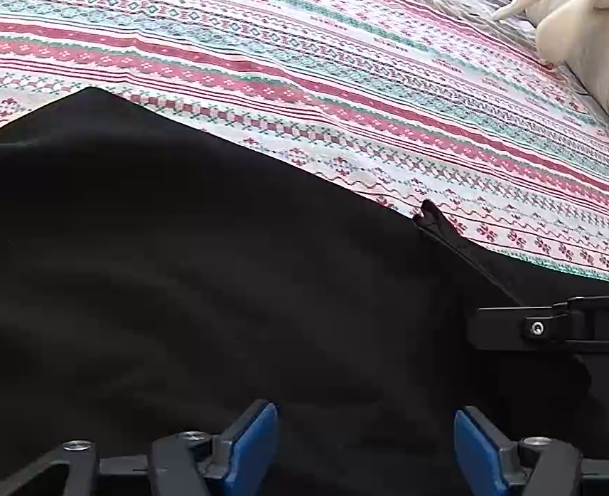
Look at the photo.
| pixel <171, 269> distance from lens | 213 mm. |
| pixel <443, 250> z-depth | 263 mm. |
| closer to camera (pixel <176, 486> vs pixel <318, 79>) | Pixel <176, 486>. |
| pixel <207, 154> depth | 255 mm. |
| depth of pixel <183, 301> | 206 mm. |
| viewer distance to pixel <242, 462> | 107 mm. |
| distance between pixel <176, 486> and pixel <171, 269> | 140 mm. |
